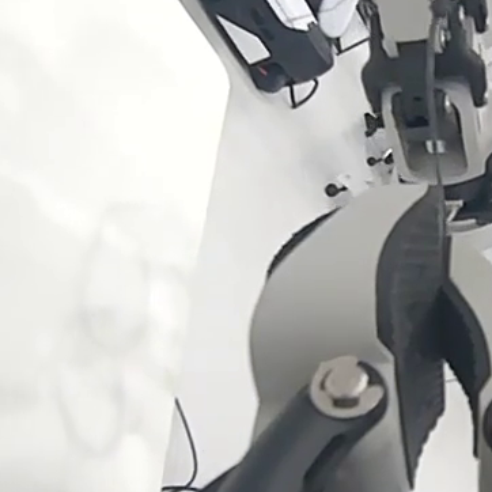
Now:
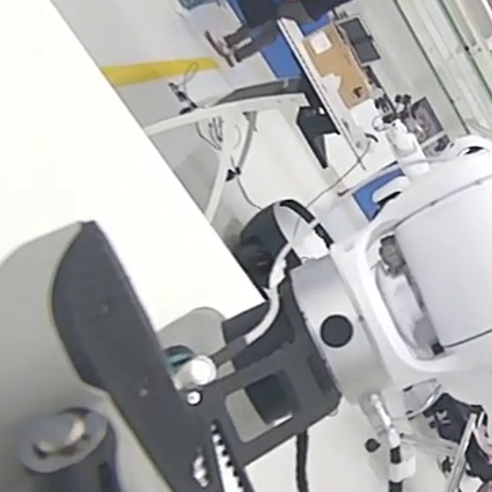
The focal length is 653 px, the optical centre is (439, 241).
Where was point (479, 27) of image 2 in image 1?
out of view
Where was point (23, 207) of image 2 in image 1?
out of view
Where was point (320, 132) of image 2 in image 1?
out of view
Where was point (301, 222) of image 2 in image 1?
out of view
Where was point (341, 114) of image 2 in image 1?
out of view
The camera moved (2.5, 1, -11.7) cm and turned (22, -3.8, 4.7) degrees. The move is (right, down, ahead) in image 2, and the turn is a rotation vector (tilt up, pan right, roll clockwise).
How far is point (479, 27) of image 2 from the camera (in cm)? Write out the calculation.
Same point in image 1: out of view, so can't triangulate
Depth ≈ 578.9 cm
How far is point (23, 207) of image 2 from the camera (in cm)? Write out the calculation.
Same point in image 1: out of view, so can't triangulate
Depth ≈ 43.5 cm
